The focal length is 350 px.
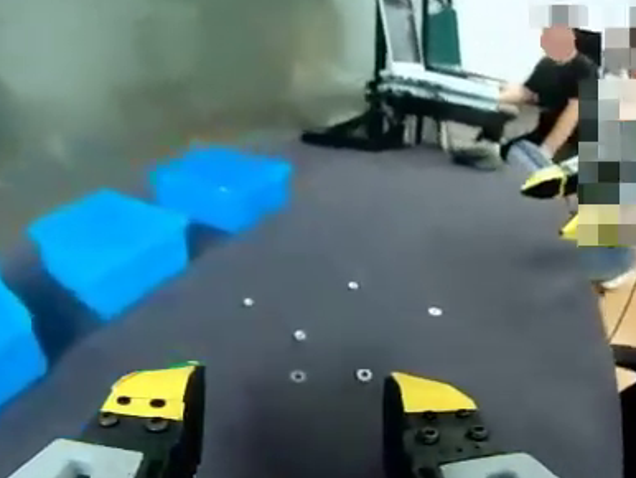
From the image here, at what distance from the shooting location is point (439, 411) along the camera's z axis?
0.262ft

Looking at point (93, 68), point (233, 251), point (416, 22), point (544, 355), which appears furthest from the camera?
point (416, 22)

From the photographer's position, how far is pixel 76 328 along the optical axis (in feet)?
0.786

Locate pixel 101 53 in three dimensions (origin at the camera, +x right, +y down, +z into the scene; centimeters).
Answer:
(-34.4, -29.4, 42.1)

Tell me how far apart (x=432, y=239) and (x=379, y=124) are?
15.94 inches

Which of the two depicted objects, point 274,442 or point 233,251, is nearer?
point 274,442

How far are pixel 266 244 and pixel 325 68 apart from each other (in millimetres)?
850

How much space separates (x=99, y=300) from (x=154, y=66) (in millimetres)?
473

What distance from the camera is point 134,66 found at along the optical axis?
0.488m

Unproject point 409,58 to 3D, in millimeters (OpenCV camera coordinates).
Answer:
(250, -478, 824)

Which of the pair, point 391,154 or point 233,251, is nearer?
point 233,251

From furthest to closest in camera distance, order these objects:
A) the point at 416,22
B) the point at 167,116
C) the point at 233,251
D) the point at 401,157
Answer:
the point at 416,22
the point at 401,157
the point at 167,116
the point at 233,251

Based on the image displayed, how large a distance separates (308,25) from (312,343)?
936 mm

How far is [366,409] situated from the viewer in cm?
20.0

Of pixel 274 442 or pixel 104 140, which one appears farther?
pixel 104 140

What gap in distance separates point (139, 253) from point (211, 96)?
0.517 m

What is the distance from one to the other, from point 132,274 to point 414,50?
0.949m

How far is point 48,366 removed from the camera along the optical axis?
0.651 feet

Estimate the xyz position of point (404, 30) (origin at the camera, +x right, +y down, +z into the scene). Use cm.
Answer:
(23.7, -54.9, 79.1)

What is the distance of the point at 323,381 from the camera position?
0.220m

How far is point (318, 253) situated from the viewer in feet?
1.178

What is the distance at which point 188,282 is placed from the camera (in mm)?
308

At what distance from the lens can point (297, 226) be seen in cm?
40.9
